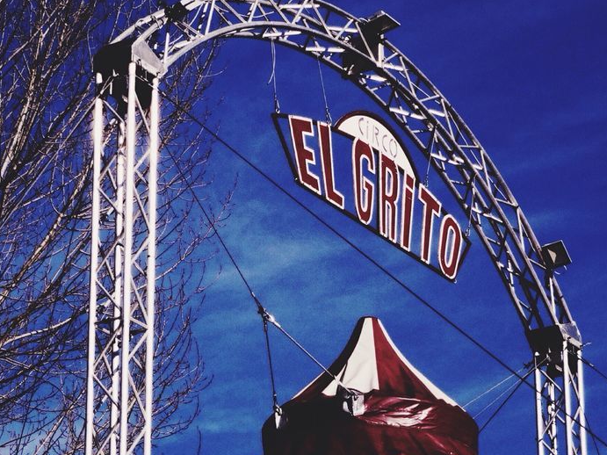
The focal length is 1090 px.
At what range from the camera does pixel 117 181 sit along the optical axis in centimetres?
785

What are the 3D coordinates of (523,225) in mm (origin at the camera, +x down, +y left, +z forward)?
(-25, -2582, 12773)

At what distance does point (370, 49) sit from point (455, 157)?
170 centimetres

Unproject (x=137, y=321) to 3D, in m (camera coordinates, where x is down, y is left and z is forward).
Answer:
(0.64, 1.13, 7.39)

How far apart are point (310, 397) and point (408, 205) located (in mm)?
3192

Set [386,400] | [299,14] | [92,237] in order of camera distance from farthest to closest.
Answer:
[299,14] → [386,400] → [92,237]

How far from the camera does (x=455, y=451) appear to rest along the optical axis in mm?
8968

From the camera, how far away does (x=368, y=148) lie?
1119cm

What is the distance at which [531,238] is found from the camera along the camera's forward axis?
12772 millimetres

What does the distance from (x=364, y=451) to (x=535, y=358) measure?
4.48 metres

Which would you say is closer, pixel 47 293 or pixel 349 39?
pixel 47 293

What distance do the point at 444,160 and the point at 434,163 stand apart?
21 centimetres

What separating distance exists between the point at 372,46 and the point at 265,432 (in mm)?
4621

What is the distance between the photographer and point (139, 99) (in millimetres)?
8299

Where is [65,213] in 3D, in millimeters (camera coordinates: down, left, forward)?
(-123, 2152, 9870)

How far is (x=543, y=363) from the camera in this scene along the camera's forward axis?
1249 centimetres

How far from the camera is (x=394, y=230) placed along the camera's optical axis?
11398mm

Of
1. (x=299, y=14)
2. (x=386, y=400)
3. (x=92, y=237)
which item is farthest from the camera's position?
(x=299, y=14)

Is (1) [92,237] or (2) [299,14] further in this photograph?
(2) [299,14]

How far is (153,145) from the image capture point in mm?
7748

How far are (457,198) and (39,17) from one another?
5103mm

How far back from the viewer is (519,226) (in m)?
12.8

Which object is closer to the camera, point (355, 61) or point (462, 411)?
point (462, 411)
